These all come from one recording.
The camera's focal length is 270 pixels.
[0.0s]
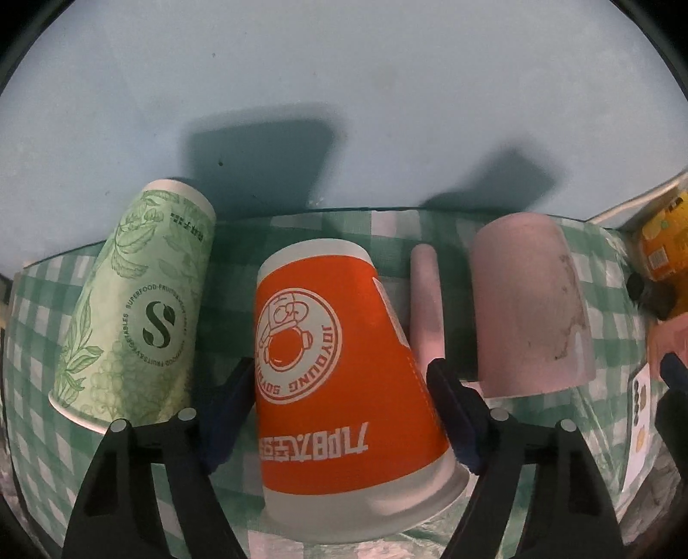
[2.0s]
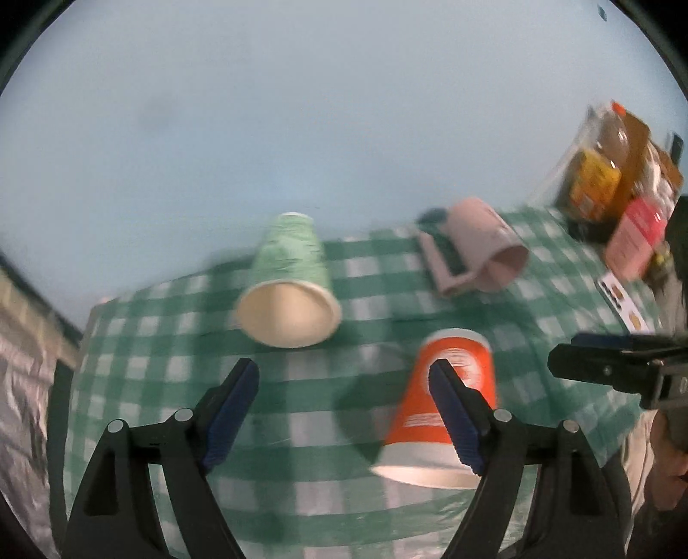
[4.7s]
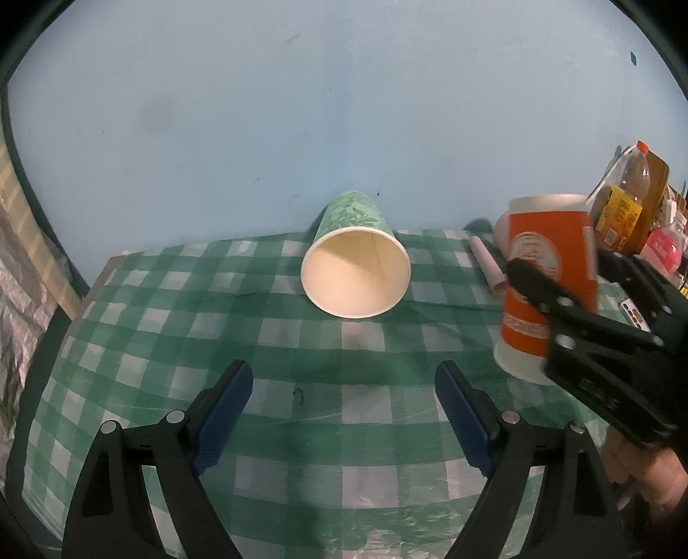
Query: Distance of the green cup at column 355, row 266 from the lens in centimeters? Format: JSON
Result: {"value_cm": 25.5}
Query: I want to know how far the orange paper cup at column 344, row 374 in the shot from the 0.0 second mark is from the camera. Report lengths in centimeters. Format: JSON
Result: {"value_cm": 7.8}
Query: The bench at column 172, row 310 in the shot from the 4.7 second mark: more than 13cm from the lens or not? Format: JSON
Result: {"value": true}
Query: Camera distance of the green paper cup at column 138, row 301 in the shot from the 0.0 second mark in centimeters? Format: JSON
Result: {"value_cm": 8.5}
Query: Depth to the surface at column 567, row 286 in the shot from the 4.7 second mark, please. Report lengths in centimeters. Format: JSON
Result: {"value_cm": 10.4}
